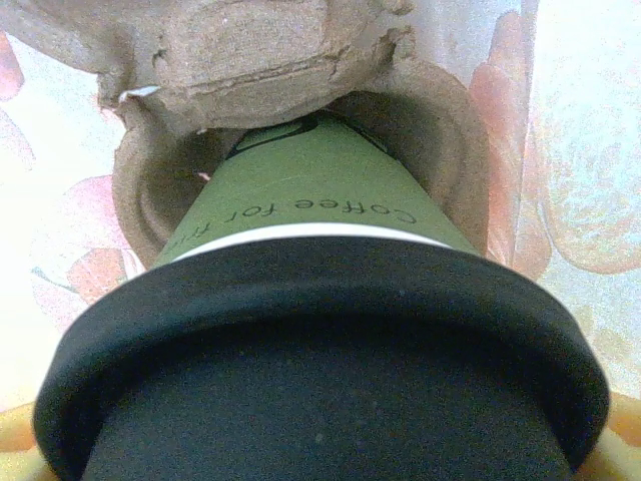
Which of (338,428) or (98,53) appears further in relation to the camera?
(98,53)

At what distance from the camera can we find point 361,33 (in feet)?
0.344

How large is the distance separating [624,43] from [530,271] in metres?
0.095

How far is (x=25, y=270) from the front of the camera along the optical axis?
16.5 cm

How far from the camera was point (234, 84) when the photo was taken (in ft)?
0.346

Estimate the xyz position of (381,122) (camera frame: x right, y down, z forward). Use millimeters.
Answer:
(21, -39, 128)

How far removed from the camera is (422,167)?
0.132 metres

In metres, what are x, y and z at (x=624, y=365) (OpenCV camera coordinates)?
(0.181, 0.072, 0.228)

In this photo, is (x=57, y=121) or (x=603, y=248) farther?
(x=603, y=248)

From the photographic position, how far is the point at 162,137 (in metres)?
0.121

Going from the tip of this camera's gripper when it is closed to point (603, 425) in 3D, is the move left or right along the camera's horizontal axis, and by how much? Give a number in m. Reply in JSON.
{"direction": "right", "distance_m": 0.045}

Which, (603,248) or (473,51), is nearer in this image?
(473,51)

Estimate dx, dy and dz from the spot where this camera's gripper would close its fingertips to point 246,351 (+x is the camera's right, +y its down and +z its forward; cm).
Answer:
(-1.0, -2.1, -4.2)

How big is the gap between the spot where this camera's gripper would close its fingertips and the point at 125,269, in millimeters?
114

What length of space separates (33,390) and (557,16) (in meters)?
0.288

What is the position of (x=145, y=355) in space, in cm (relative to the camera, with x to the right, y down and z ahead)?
(-2.4, 1.6, 5.6)

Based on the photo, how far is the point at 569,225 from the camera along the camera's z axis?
0.540 feet

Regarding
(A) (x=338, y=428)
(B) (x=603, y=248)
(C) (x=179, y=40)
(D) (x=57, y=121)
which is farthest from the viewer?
(B) (x=603, y=248)

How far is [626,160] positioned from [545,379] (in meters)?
0.130

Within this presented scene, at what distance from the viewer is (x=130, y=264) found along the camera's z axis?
0.545 feet

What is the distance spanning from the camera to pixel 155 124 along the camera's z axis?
0.391 feet

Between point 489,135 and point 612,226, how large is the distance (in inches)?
3.03

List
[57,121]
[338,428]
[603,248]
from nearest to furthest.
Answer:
[338,428] < [57,121] < [603,248]

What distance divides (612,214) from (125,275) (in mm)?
207

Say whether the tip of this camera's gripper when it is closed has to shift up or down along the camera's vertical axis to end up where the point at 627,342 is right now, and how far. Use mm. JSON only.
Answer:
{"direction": "down", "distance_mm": 20}

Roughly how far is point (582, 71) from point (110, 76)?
0.481 ft

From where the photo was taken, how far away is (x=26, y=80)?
12.2 cm
